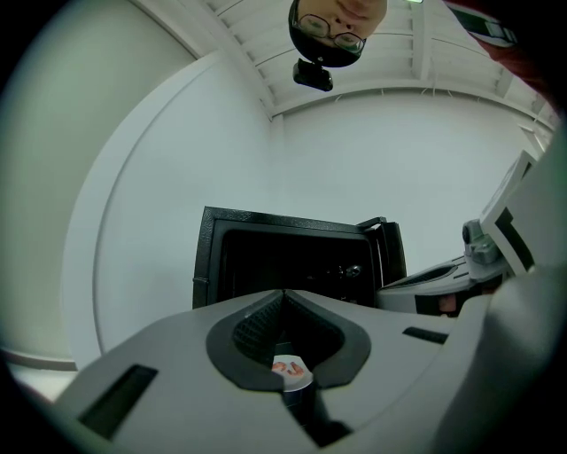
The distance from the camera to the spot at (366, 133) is 1.05 m.
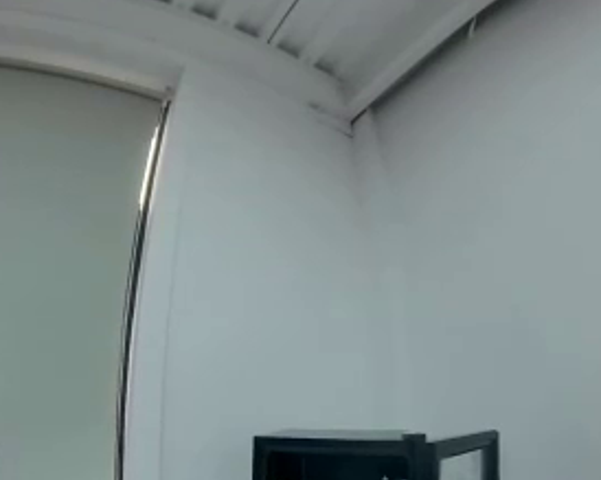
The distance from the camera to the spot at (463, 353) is 1.21 m.
